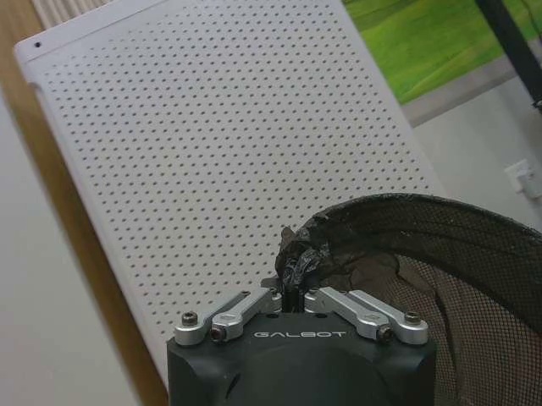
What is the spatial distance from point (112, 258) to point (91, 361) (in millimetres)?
164

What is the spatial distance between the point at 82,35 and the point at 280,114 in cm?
34.5

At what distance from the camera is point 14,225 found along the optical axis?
0.523m

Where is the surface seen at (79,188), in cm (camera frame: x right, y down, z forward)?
(-30.0, -3.3, 51.3)

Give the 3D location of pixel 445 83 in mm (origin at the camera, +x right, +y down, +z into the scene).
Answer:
(573, -420, 1096)

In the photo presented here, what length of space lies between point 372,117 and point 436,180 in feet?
0.479

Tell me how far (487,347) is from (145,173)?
476 millimetres

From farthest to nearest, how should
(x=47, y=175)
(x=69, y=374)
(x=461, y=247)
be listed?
1. (x=47, y=175)
2. (x=69, y=374)
3. (x=461, y=247)

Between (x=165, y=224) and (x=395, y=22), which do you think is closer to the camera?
(x=165, y=224)

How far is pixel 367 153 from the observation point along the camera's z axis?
20.67 inches

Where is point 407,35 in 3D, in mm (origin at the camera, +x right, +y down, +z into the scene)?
(455, -588, 1108)

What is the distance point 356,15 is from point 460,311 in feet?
3.633

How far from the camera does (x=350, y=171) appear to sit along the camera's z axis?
521 mm

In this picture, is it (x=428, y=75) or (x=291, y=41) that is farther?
(x=428, y=75)

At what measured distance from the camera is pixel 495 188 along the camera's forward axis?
1.070 meters

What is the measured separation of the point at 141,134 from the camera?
518 millimetres

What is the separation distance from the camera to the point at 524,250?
263 millimetres

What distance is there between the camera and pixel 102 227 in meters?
0.503

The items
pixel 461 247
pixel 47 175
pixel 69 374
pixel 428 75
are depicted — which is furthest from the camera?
pixel 428 75

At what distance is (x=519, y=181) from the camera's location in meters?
1.060

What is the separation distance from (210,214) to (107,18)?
1.193ft

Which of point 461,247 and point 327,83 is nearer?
point 461,247

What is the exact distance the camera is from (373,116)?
53.2 centimetres
